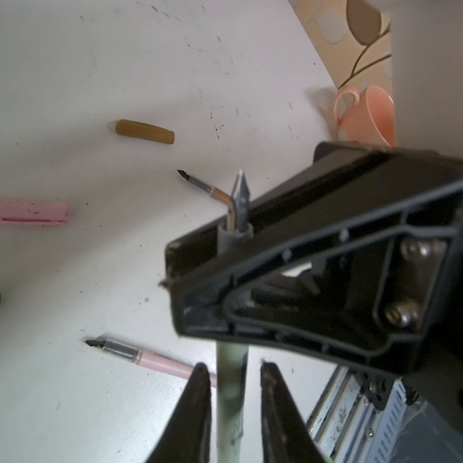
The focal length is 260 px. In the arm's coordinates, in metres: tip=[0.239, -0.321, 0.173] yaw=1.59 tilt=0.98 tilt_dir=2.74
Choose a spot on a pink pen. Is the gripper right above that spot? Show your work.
Pink pen: at (141, 357)
Spot straight below the gripper: (235, 379)
Gap right in the picture ≈ 0.001 m
Gap up in the picture ≈ 0.002 m
Picture right, in the arm's axes = (cos(yaw), sin(yaw)) = (cos(1.59), sin(1.59)) = (-0.019, 1.000)
Picture up, in the arm's axes = (-sin(yaw), cos(yaw)) = (-1.000, -0.019)
Move = gap right × picture right + gap up × picture up = 0.001 × (-0.019, 1.000) + 0.002 × (-1.000, -0.019) = (-0.002, 0.001) m
Goal = tip + move = (0.239, -0.321) + (-0.002, 0.001) = (0.237, -0.320) m
Length of the move = √((-0.002)² + 0.001²) = 0.002 m
Lined up (within 0.02 m)? 0.002 < 0.02, so yes
